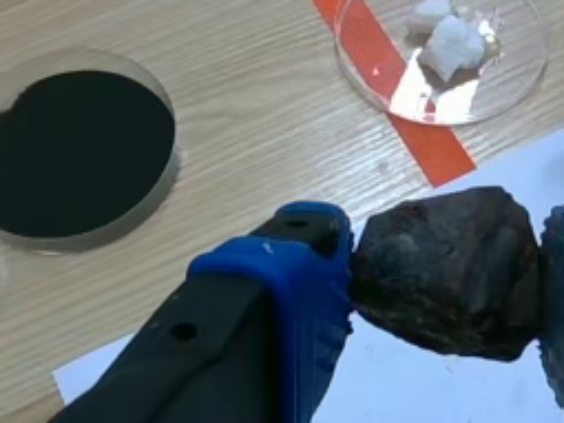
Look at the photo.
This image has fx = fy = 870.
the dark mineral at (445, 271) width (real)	0.03 meters
